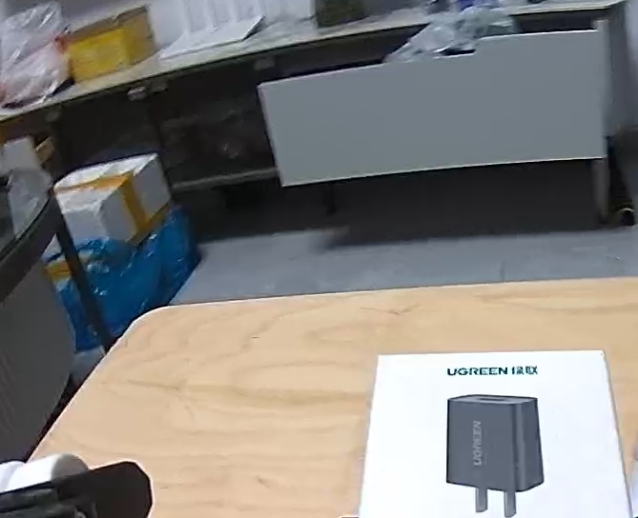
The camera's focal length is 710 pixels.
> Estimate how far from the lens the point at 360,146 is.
around 126.7 cm
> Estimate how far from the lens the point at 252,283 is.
around 142.7 cm
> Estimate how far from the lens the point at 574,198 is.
around 143.8 cm
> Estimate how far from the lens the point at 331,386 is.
around 41.5 cm
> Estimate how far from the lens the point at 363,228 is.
around 152.4 cm
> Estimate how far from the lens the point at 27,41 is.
around 154.0 cm
